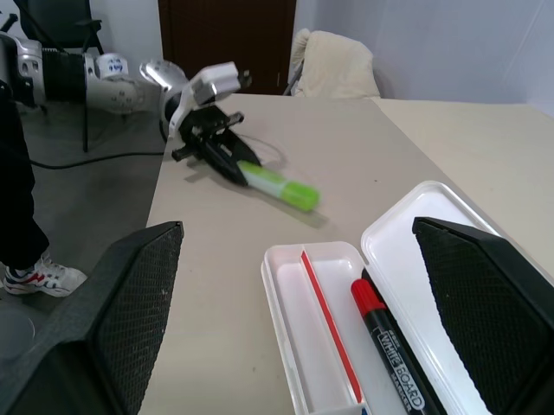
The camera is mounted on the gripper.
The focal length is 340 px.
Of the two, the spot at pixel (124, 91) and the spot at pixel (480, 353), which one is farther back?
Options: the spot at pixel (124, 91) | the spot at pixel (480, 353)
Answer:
the spot at pixel (124, 91)
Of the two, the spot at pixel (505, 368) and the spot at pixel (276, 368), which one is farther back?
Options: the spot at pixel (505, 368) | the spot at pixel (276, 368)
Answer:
the spot at pixel (276, 368)
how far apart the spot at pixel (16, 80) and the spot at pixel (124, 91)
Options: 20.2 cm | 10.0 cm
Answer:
10.0 cm
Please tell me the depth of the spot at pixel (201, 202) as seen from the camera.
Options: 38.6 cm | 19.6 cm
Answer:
38.6 cm
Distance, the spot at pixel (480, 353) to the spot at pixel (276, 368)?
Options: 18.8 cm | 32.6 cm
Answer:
18.8 cm
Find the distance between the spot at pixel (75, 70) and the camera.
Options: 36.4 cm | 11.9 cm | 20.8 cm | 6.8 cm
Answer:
36.4 cm
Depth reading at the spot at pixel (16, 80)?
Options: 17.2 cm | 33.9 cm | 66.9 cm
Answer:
33.9 cm
